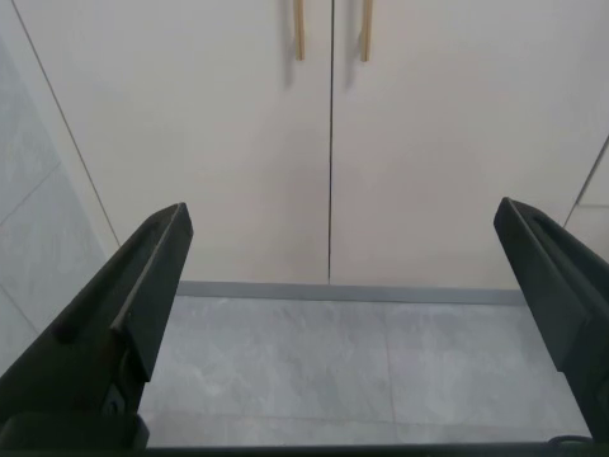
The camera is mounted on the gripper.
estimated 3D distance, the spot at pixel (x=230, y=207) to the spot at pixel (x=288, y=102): 0.224 m
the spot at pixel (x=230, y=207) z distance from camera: 0.718 m
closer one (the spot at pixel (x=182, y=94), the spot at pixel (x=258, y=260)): The spot at pixel (x=182, y=94)
